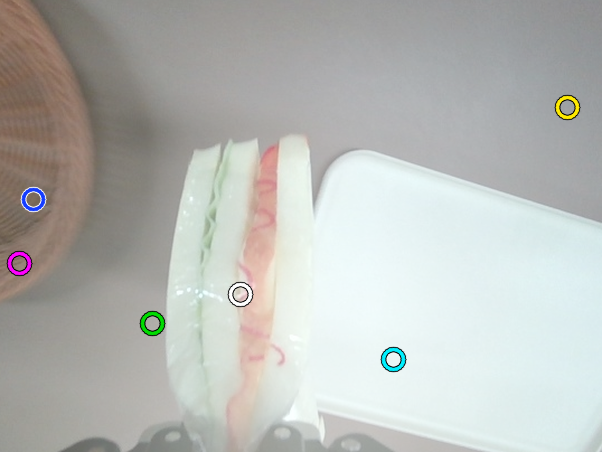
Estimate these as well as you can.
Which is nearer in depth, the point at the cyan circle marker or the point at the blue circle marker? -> the point at the blue circle marker
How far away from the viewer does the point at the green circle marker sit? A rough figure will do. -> 42 cm
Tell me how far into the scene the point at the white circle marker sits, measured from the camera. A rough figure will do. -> 12 cm
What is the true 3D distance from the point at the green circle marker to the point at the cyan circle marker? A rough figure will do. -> 24 cm
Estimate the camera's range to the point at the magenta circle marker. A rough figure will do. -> 35 cm
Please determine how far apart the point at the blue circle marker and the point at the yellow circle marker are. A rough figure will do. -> 46 cm
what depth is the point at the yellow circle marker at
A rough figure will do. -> 37 cm
